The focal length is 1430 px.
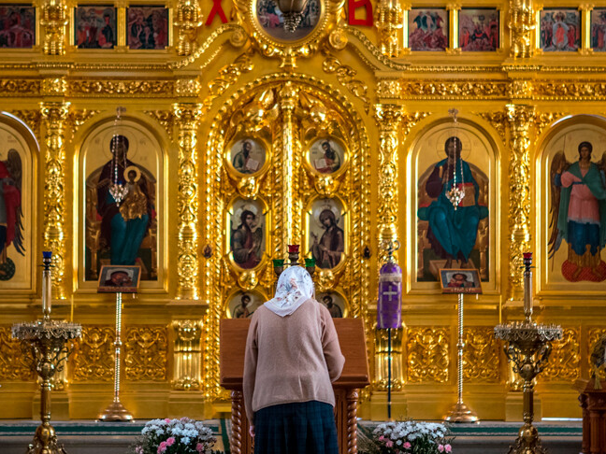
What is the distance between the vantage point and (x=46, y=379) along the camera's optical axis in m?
12.3

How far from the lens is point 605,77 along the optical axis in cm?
1502

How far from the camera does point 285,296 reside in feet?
25.5

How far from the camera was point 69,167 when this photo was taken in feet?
49.1

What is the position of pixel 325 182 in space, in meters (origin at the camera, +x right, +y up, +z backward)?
(0.24, 0.47, -15.14)

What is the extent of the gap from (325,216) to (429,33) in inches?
87.7

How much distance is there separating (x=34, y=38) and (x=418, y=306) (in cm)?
490

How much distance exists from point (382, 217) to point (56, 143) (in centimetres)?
347

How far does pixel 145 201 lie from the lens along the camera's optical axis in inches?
589

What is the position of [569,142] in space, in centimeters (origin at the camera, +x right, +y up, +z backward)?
(281, 89, -1511)

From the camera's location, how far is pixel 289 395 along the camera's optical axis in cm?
767

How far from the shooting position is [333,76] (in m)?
15.1

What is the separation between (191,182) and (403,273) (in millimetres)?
2404

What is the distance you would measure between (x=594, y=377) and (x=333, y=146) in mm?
4335

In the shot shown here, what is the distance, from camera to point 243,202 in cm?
1519

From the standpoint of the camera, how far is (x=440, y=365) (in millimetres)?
14846

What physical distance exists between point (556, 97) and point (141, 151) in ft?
14.4

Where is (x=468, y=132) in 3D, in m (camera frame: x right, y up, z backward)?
(1.74, 1.00, -15.09)
